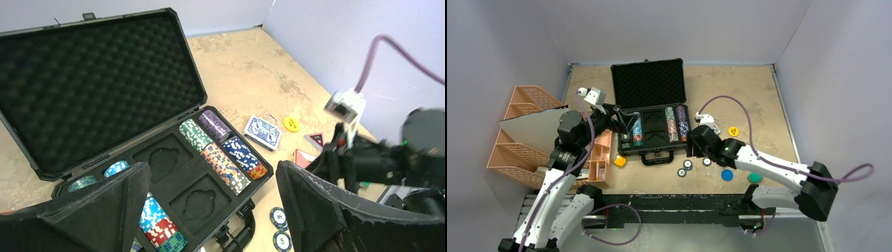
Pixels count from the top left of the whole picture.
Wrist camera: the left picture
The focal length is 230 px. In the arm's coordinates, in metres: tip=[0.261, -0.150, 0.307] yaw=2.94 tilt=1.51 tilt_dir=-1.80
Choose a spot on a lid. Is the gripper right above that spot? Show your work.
Lid: at (94, 79)
Going straight down, the gripper lands at: (171, 241)
Offset right in the image ≈ -0.168 m
Offset up in the image ≈ 0.230 m
Image right, in the arm's axes = (cos(yaw), sin(yaw)) = (cos(2.94), sin(2.94)) = (-0.980, 0.200)
Image up, in the arm's axes = (-sin(yaw), cos(yaw)) = (-0.200, -0.980)
Move = offset right * image right + offset up * image up = -0.168 * (-0.980, 0.200) + 0.230 * (-0.200, -0.980) = (0.119, -0.259) m
Target = tip + move = (0.261, -0.150) + (0.119, -0.259) = (0.380, -0.409) m
Length of the move = sqrt(0.119^2 + (-0.259)^2) = 0.285 m
Lined up (within 0.02 m)? 0.285 >= 0.02, so no
